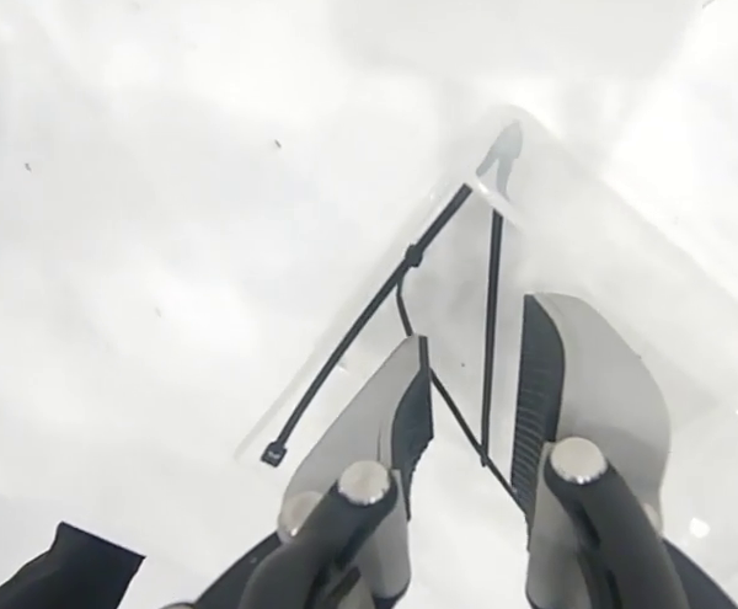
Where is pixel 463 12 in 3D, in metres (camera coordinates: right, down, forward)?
(0.019, -0.055, 0.105)

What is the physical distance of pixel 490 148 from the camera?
115 mm

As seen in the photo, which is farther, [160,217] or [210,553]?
[210,553]

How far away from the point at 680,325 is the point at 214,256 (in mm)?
122

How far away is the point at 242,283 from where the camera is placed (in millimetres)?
160

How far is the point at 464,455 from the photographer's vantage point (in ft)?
0.529

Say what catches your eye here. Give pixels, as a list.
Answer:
- clear plastic plate (714,368)

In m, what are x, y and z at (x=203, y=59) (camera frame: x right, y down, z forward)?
(-0.034, -0.053, 0.132)

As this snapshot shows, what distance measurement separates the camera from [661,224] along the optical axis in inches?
4.23

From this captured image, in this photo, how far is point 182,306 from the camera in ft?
0.570

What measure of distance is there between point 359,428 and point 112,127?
0.103 metres

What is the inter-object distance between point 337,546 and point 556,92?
91 mm

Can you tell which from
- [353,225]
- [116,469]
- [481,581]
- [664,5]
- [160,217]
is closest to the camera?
[664,5]

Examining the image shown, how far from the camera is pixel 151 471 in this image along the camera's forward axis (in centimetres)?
22.8

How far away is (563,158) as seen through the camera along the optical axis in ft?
0.359

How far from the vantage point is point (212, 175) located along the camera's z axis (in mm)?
146

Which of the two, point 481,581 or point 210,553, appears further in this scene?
point 210,553

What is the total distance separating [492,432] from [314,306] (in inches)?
2.41
